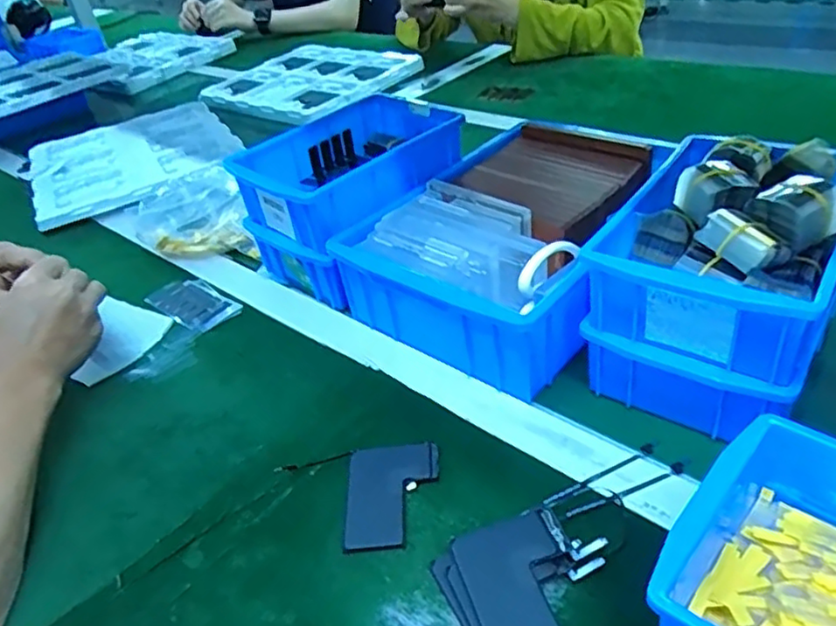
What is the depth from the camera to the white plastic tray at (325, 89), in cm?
113.8
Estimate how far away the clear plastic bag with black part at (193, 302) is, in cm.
62.0
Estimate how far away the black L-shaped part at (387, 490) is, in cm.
40.5
